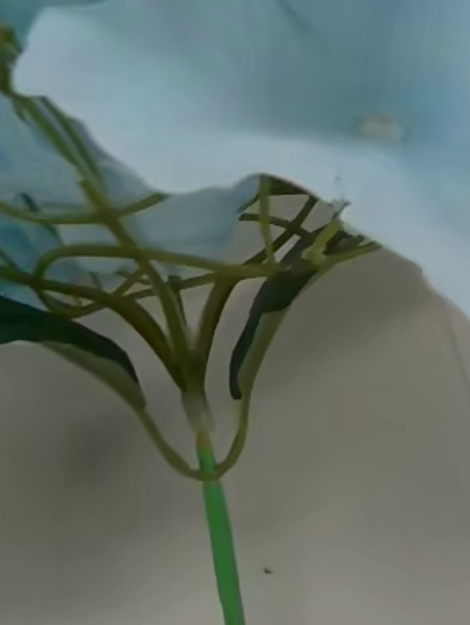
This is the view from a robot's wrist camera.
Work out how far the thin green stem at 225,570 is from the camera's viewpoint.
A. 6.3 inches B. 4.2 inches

A.

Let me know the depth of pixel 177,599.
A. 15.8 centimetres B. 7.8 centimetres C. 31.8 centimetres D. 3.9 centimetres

A.

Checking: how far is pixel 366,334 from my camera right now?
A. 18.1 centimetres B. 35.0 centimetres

A.

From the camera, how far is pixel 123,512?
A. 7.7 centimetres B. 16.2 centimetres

B.

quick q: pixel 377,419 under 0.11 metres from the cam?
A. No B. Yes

A.

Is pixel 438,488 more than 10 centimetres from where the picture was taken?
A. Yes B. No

A.

